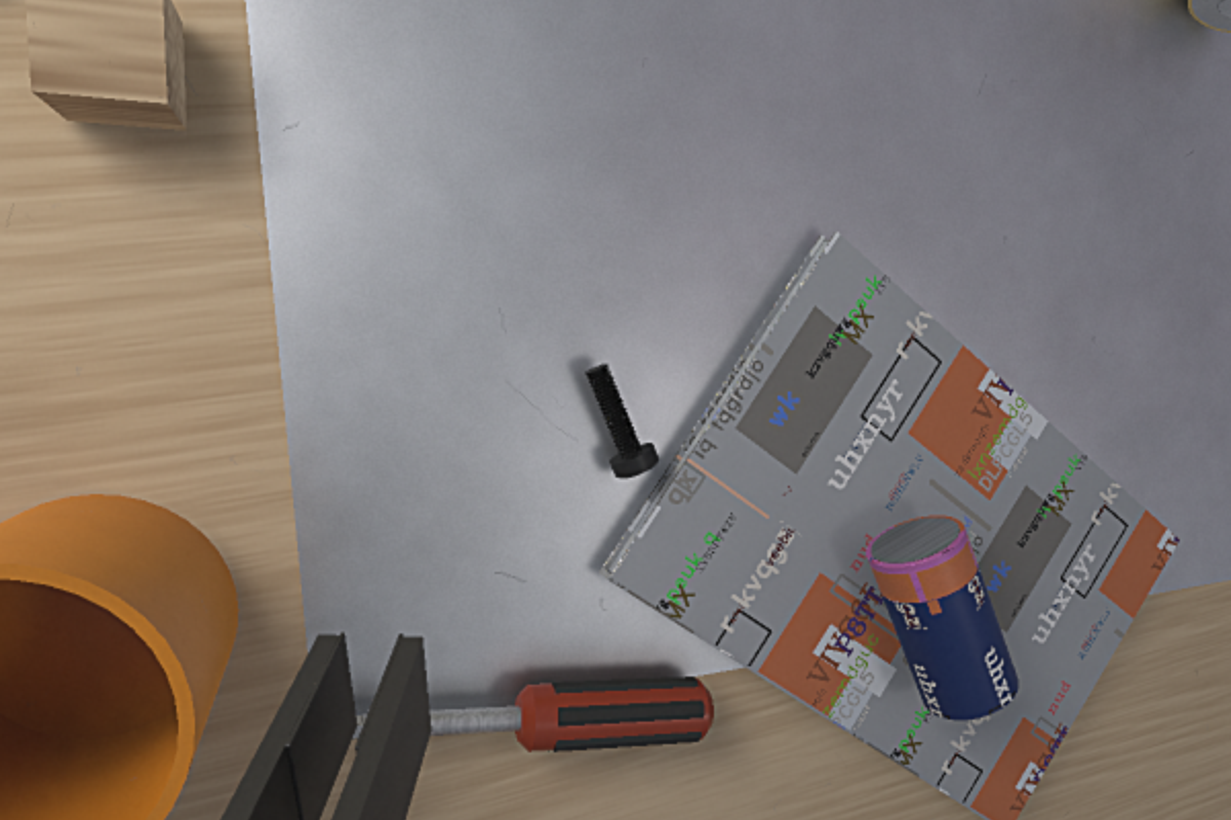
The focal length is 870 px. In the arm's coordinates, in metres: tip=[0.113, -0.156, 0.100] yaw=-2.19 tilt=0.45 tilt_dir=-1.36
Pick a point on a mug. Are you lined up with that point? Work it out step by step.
Mug: pixel (89, 687)
Where the gripper would land: (360, 517)
Error right in the picture ≈ -0.071 m
Error up in the picture ≈ -0.043 m
Picture right, in the arm's axes = (cos(yaw), sin(yaw)) = (cos(-2.19), sin(-2.19)) = (-0.580, -0.814)
Picture up, in the arm's axes = (-sin(yaw), cos(yaw)) = (0.814, -0.580)
Move = error right · picture right + error up · picture up = -0.071 · (-0.580, -0.814) + (-0.043) · (0.814, -0.580) = (0.006, 0.083) m
Target = tip + move = (0.113, -0.156) + (0.006, 0.083) = (0.119, -0.073) m
Distance to move = √(0.006² + 0.083²) = 0.083 m
Lined up (within 0.02 m)? 0.083 ≥ 0.02, so no
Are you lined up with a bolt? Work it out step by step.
Bolt: pixel (620, 427)
Where the gripper would land: (360, 517)
Error right in the picture ≈ 0.077 m
Error up in the picture ≈ 0.027 m
Picture right, in the arm's axes = (cos(yaw), sin(yaw)) = (cos(-2.19), sin(-2.19)) = (-0.580, -0.814)
Picture up, in the arm's axes = (-sin(yaw), cos(yaw)) = (0.814, -0.580)
Move = error right · picture right + error up · picture up = 0.077 · (-0.580, -0.814) + 0.027 · (0.814, -0.580) = (-0.023, -0.078) m
Target = tip + move = (0.113, -0.156) + (-0.023, -0.078) = (0.090, -0.234) m
Distance to move = √((-0.023)² + (-0.078)²) = 0.081 m
Lined up (within 0.02 m)? 0.081 ≥ 0.02, so no
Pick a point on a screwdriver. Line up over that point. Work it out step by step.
Screwdriver: pixel (589, 714)
Where the gripper would land: (360, 517)
Error right in the picture ≈ 0.066 m
Error up in the picture ≈ -0.060 m
Picture right, in the arm's axes = (cos(yaw), sin(yaw)) = (cos(-2.19), sin(-2.19)) = (-0.580, -0.814)
Picture up, in the arm's axes = (-sin(yaw), cos(yaw)) = (0.814, -0.580)
Move = error right · picture right + error up · picture up = 0.066 · (-0.580, -0.814) + (-0.060) · (0.814, -0.580) = (-0.087, -0.019) m
Target = tip + move = (0.113, -0.156) + (-0.087, -0.019) = (0.026, -0.175) m
Distance to move = √((-0.087)² + (-0.019)²) = 0.089 m
Already lined up (within 0.02 m)? 0.089 ≥ 0.02, so no
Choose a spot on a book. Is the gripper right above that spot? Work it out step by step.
Book: pixel (862, 462)
Where the gripper would land: (360, 517)
Error right in the picture ≈ 0.164 m
Error up in the picture ≈ 0.014 m
Picture right, in the arm's axes = (cos(yaw), sin(yaw)) = (cos(-2.19), sin(-2.19)) = (-0.580, -0.814)
Picture up, in the arm's axes = (-sin(yaw), cos(yaw)) = (0.814, -0.580)
Move = error right · picture right + error up · picture up = 0.164 · (-0.580, -0.814) + 0.014 · (0.814, -0.580) = (-0.084, -0.142) m
Target = tip + move = (0.113, -0.156) + (-0.084, -0.142) = (0.029, -0.298) m
Distance to move = √((-0.084)² + (-0.142)²) = 0.165 m
Lined up (within 0.02 m)? 0.165 ≥ 0.02, so no
